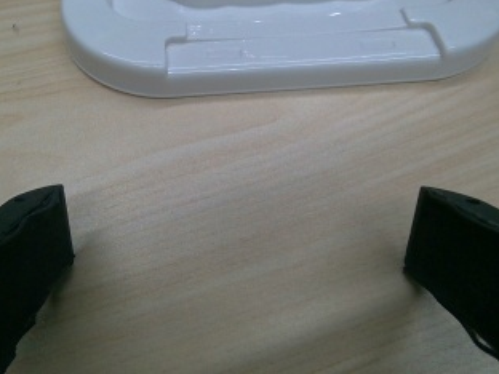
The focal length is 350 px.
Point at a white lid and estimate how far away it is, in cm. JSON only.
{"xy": [285, 39], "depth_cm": 11.9}
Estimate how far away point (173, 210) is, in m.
0.103
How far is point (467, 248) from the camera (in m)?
0.069
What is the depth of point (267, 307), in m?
0.091
